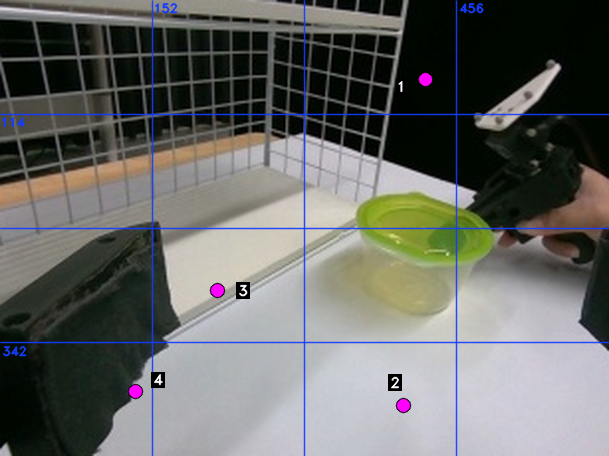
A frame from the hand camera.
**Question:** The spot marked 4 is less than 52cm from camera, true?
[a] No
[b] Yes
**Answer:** b

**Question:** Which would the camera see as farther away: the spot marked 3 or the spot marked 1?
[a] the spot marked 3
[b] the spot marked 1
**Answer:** b

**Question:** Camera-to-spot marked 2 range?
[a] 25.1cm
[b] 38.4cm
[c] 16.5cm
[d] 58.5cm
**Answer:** a

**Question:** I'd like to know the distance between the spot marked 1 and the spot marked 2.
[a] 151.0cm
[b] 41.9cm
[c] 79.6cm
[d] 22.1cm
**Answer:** c

